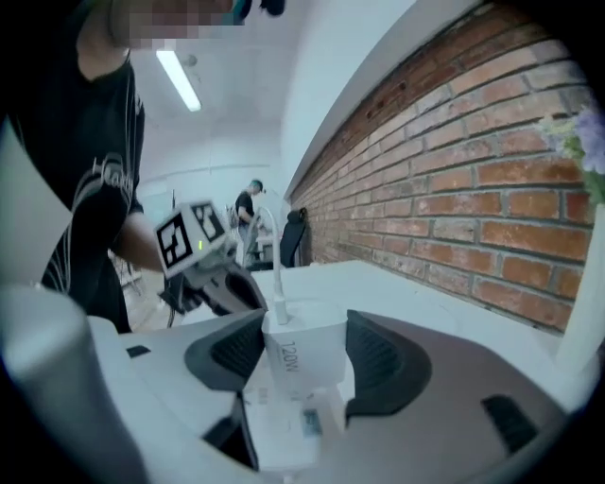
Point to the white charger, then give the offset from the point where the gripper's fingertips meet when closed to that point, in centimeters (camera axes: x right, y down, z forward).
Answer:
[308, 365], offset (1.0, 3.1, -2.7)

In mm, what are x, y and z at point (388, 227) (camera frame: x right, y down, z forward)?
(304, -54, 463)

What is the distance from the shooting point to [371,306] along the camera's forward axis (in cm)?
28.0

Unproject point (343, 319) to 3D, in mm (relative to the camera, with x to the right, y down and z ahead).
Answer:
(25, 48, 81)

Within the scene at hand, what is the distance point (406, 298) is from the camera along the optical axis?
0.287 metres

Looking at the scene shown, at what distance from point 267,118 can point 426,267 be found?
139.81 inches

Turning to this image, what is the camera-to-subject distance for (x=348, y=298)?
1.075ft

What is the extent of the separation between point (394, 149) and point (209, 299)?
0.619 metres

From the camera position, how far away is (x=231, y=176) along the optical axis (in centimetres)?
254.9

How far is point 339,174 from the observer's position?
781 millimetres

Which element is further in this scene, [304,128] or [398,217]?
[304,128]

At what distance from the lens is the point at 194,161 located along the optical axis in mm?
2312

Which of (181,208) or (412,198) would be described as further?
(412,198)

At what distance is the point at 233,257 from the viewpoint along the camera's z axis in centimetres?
20.9

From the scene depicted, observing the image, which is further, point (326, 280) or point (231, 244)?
point (326, 280)

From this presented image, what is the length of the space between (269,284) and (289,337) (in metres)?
0.375

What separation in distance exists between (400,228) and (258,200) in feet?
8.999

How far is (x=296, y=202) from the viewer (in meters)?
2.185
